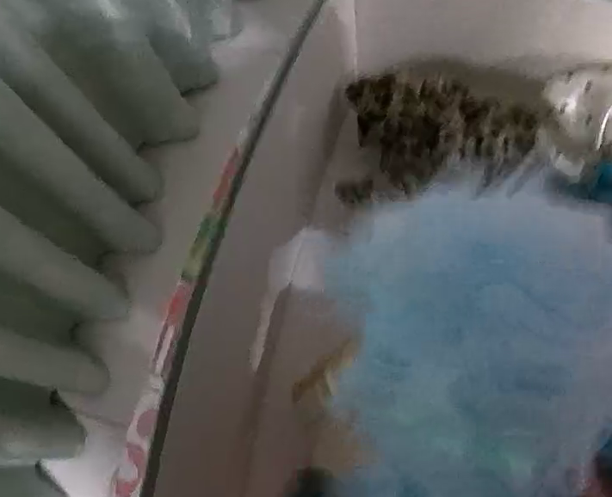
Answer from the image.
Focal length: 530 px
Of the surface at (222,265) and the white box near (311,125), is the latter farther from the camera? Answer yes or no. yes
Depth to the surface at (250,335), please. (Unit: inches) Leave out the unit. 8.1
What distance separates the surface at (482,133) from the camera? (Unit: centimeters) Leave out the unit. 23.0
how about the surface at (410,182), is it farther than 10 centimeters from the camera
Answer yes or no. yes
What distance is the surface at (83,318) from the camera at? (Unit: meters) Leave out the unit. 0.822
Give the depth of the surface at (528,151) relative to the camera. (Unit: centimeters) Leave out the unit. 23.0
